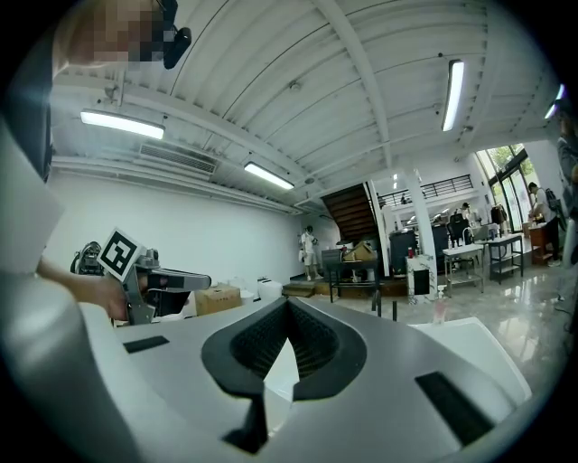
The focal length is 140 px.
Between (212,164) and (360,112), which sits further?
(212,164)

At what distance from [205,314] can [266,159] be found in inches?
115.50

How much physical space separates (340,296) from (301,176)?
299.3cm

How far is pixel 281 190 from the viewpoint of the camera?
381.4 centimetres

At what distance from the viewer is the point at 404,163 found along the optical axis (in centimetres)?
230.8

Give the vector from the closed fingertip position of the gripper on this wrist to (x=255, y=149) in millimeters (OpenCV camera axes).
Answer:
(-468, -1300, 1832)

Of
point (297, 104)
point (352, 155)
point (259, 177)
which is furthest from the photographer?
point (259, 177)

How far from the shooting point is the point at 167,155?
163.0 cm

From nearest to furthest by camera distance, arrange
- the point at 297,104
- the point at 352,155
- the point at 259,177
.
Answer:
the point at 297,104 < the point at 352,155 < the point at 259,177

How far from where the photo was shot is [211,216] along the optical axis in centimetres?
292.0

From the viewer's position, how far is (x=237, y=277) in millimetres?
2998

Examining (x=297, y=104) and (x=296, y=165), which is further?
(x=296, y=165)

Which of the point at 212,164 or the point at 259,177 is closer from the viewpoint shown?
the point at 212,164

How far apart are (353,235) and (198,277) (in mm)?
5282

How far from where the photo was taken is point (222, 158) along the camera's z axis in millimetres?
2093

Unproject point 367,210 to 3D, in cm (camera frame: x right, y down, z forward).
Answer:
(262.1, -61.4, 399.3)

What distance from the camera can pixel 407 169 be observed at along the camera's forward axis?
7.457ft

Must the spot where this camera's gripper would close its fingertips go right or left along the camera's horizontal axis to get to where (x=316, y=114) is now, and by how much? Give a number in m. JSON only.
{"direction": "right", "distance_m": 0.443}

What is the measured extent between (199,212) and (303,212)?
3.456 meters

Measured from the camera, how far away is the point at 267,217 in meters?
4.293

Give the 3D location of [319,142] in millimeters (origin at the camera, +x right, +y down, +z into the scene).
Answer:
(591, -1524, 2127)

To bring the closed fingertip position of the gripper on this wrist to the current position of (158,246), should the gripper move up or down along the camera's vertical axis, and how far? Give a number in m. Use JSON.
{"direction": "down", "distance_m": 0.262}

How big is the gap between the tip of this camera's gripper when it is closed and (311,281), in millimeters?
4150

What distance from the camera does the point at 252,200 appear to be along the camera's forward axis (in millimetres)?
3378

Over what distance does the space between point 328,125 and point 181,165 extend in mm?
2434

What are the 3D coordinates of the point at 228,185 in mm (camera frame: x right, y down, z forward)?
(-1463, -1107, 3245)

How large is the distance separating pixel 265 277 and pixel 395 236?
3.481 meters
